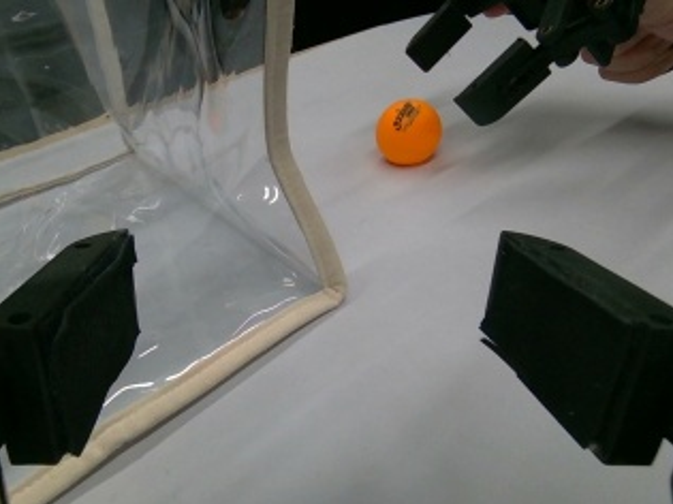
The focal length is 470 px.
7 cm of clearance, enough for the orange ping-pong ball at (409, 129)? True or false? true
